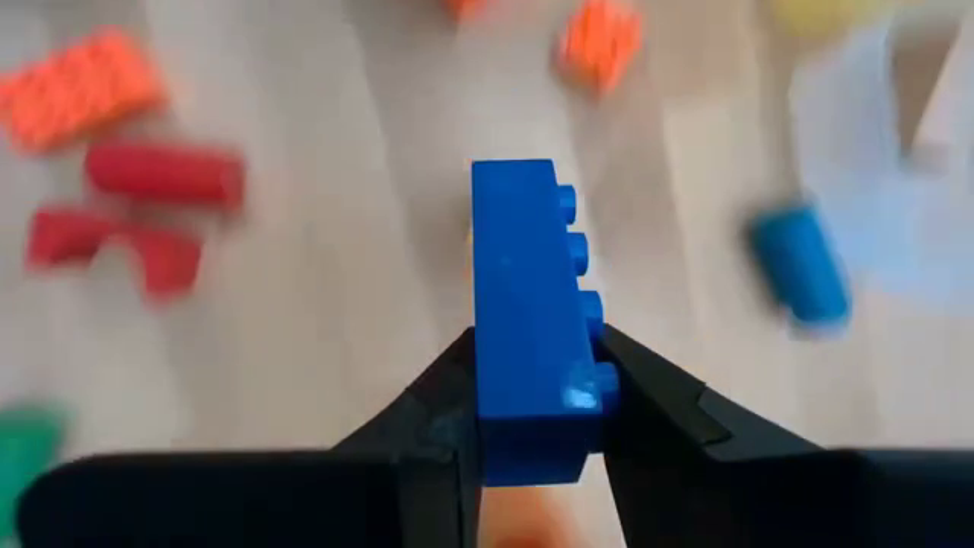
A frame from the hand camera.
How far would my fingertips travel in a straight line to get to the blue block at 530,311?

1.0 inches

